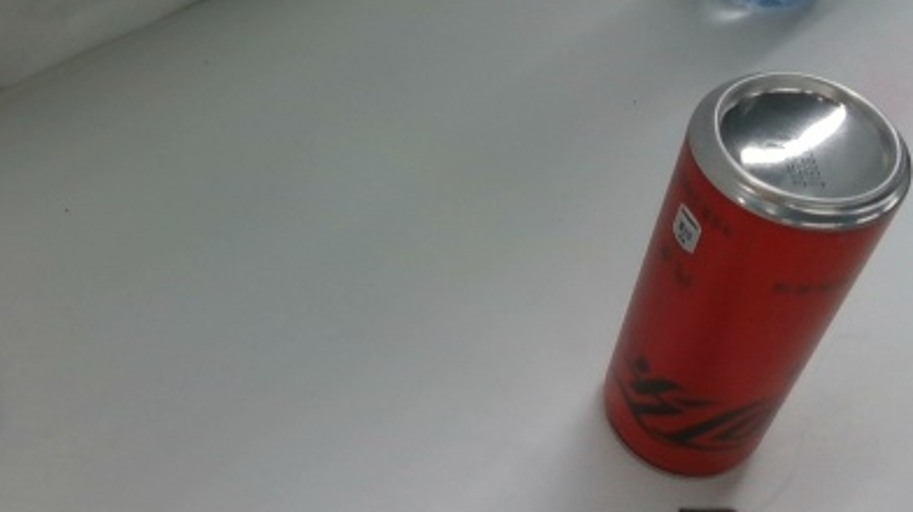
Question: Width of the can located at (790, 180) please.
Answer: The can located at (790, 180) is roughly 5.3 cm across.

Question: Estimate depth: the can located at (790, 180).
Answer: The distance between the lens and the can located at (790, 180) is 26.6 cm.

